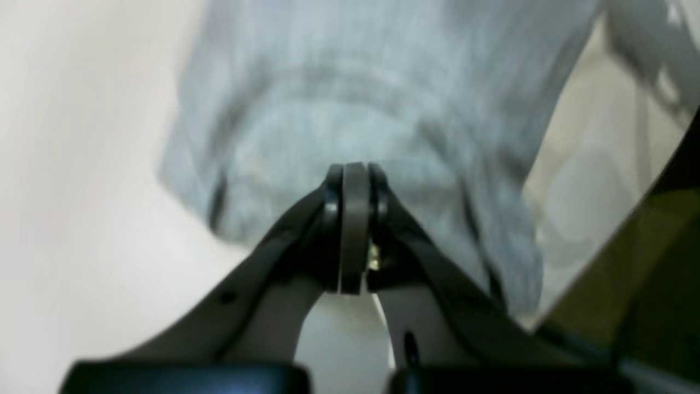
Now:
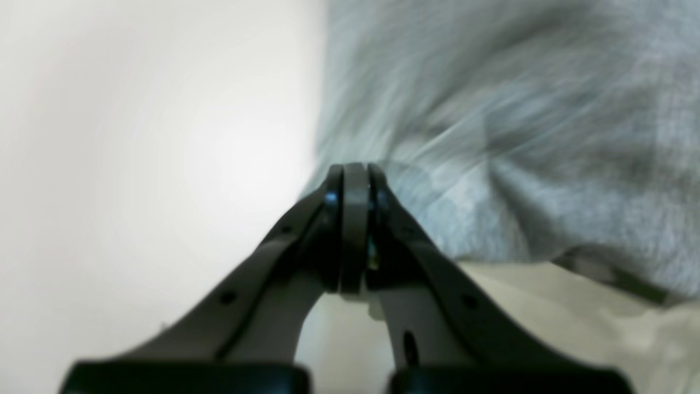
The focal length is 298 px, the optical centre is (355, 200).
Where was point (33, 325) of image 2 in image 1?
out of view
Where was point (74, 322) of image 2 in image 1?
out of view
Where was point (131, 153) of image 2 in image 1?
out of view
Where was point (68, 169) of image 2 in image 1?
out of view
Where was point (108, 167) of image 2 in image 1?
out of view
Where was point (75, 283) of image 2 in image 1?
out of view
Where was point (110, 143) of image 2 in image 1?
out of view
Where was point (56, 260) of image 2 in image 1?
out of view
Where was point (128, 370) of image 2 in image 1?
on the gripper
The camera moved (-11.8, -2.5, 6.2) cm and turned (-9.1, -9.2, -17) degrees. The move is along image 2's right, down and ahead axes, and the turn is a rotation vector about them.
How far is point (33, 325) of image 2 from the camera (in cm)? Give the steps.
In image 1: out of view, so can't triangulate
Depth: about 16.5 cm
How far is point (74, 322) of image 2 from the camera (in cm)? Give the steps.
In image 1: out of view, so can't triangulate
Depth: about 16.0 cm
